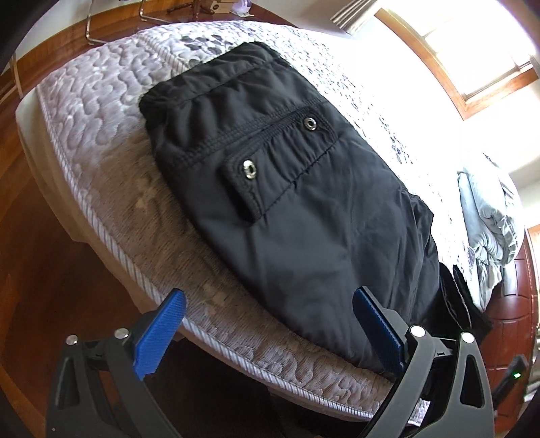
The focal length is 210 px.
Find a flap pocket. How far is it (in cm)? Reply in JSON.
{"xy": [265, 166], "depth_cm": 13.6}
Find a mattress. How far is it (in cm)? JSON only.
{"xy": [139, 238], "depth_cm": 12.7}
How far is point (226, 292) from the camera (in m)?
0.149
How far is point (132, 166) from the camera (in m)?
0.129
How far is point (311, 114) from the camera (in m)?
0.163
